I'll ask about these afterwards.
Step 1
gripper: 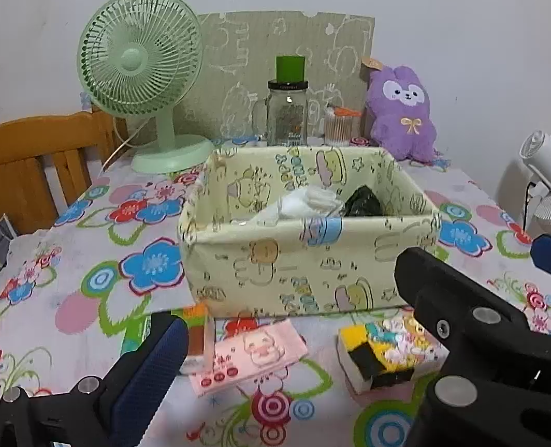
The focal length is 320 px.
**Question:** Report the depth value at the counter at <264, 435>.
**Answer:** 180 mm

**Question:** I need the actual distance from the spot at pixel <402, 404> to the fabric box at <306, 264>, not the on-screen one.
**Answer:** 128 mm

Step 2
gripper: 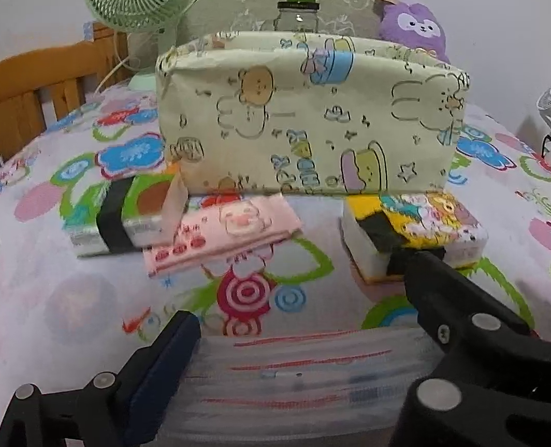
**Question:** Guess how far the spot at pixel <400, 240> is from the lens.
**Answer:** 147 mm

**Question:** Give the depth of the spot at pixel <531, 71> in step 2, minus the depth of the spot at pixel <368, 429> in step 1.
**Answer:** 383 mm

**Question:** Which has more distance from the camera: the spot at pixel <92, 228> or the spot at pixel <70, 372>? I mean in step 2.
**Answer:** the spot at pixel <92, 228>

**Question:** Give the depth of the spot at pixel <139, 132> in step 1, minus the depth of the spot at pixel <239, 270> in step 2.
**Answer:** 529 mm

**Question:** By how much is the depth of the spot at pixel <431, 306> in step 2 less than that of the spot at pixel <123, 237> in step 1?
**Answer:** 305 mm

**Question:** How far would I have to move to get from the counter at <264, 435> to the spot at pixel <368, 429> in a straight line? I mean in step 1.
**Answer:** 70 mm

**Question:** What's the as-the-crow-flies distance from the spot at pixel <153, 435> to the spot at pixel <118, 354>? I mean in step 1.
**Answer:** 85 mm

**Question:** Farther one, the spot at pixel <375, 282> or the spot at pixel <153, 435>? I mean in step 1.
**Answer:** the spot at pixel <375, 282>

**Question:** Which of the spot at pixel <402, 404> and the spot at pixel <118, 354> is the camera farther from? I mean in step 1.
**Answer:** the spot at pixel <118, 354>

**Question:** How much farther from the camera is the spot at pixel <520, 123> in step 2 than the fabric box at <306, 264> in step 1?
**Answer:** 423 mm

